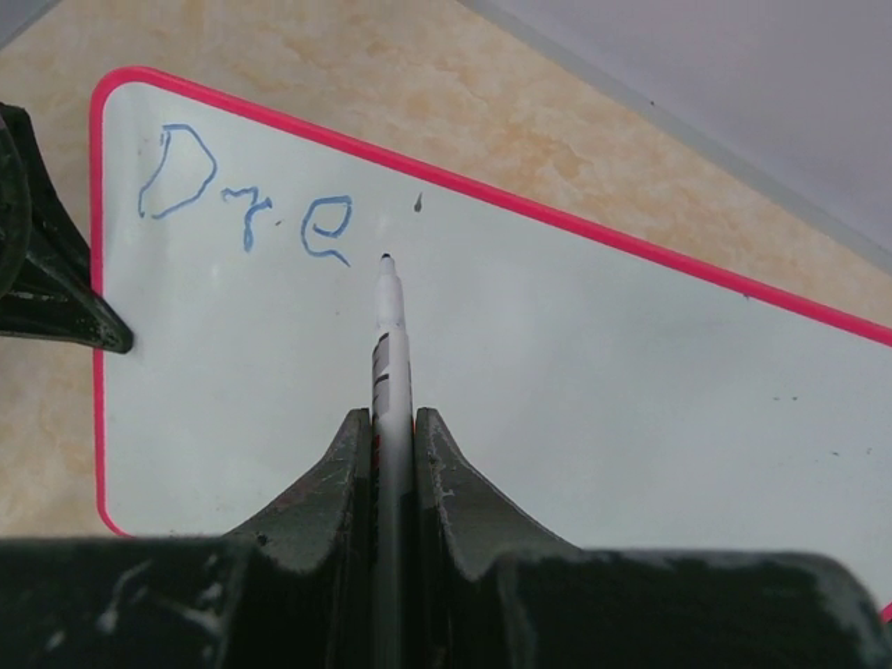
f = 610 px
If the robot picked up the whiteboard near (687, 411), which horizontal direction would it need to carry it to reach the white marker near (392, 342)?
Left
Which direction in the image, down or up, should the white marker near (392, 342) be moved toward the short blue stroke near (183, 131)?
Up
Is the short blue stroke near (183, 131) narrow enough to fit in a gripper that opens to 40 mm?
Yes
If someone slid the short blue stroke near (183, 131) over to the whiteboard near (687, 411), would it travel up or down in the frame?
Down
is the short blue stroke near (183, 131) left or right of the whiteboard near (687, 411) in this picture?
Left
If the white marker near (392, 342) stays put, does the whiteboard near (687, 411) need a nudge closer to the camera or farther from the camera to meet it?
Closer
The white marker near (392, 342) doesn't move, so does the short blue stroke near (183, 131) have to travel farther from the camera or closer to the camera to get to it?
Closer
